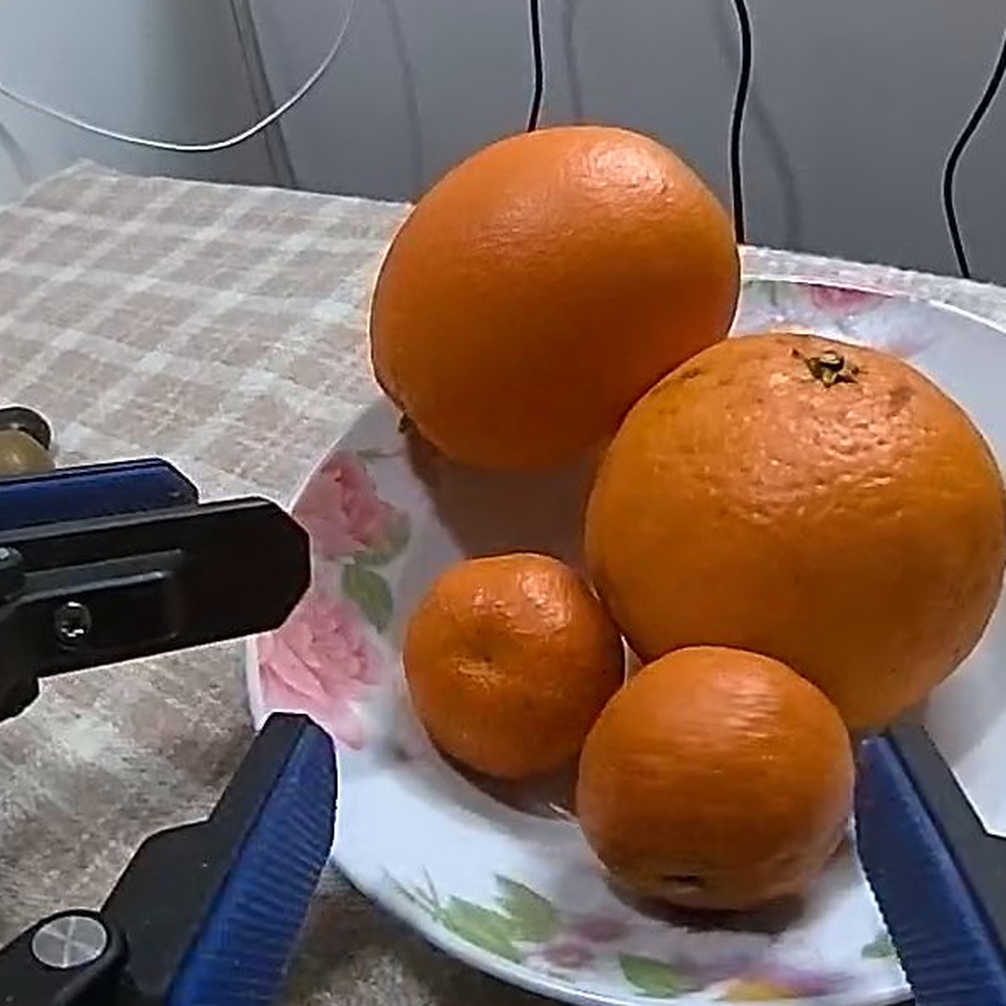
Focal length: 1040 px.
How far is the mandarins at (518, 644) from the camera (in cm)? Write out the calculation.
Physical size ~ 3.8 cm
Edge pixels: (452, 763), (564, 564)
Apparent size = sqrt((564 - 452)**2 + (763 - 564)**2) = 228 px
Depth = focal length * physical size / apparent size = 1040 * 3.8 / 228 = 17.3 cm
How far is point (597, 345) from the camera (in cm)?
18.6
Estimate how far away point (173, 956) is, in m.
0.072
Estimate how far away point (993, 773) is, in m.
0.160
